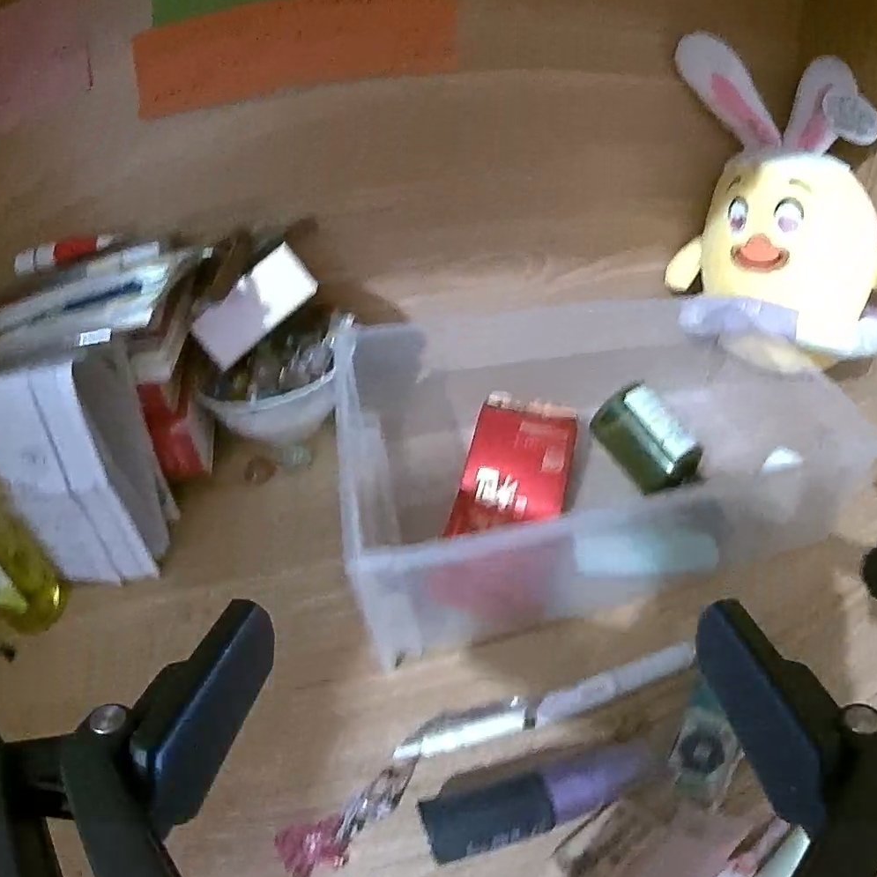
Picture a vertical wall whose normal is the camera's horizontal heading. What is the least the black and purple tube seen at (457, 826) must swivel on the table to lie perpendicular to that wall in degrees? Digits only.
78
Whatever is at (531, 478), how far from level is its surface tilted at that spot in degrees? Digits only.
19
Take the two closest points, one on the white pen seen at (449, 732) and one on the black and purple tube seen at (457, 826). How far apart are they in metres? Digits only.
0.024
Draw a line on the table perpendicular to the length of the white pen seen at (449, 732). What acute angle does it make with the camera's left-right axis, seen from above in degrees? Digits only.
81
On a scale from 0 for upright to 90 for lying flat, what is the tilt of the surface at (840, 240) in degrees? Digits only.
28
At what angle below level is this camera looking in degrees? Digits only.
40
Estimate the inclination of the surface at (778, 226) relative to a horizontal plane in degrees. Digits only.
71
